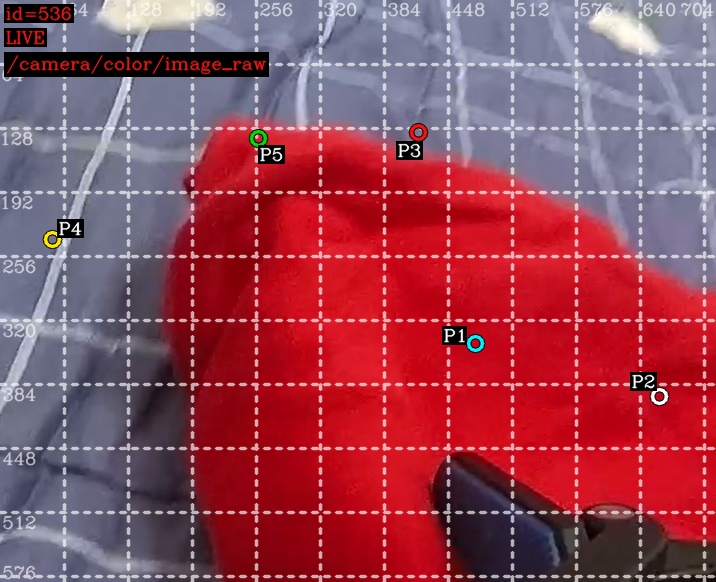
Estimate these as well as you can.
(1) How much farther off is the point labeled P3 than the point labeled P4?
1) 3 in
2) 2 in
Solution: 1)
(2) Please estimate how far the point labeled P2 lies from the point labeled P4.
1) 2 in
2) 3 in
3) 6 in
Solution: 3)
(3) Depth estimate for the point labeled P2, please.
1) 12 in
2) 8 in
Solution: 2)
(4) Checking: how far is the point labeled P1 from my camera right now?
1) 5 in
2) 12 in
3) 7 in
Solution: 3)
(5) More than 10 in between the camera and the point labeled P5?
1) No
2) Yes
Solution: 1)
